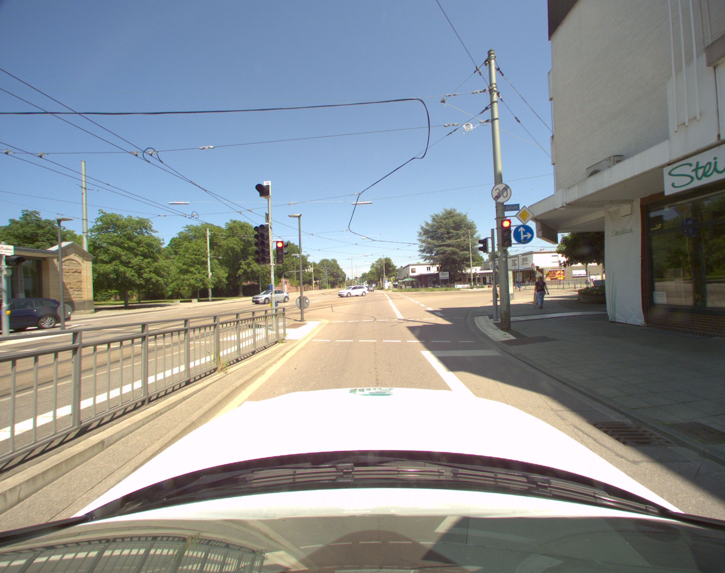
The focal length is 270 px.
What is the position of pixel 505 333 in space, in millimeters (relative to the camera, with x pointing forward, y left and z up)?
(7877, -4012, -1383)

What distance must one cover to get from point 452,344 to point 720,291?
18.6 ft

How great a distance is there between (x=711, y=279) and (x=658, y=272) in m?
1.09

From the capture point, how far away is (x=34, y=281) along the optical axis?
2091cm

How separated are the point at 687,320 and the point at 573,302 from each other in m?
9.19

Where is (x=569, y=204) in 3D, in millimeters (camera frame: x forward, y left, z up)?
(7159, -5322, 2092)

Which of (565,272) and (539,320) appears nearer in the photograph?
(539,320)

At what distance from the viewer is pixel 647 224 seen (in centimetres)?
686

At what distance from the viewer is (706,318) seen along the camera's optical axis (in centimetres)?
577

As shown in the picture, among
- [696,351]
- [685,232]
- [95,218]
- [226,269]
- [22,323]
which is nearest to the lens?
[696,351]

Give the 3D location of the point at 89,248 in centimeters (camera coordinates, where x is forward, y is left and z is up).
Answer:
(2478, 2545, 334)

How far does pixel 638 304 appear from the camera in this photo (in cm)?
708

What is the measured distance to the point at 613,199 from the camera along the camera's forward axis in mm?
7106

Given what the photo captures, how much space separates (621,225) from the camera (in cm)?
743

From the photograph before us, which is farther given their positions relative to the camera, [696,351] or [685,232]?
[685,232]

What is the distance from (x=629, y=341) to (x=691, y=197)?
141 inches

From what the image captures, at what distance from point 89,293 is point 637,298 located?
106ft

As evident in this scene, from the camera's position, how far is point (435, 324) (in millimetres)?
10425

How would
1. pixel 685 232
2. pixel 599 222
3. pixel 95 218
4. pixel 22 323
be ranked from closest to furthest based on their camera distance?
pixel 685 232, pixel 599 222, pixel 22 323, pixel 95 218

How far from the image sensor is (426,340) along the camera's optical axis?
24.4 ft

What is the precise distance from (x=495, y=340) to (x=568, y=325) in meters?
2.62

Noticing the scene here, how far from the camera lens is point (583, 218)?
881 centimetres

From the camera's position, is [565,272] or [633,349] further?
[565,272]
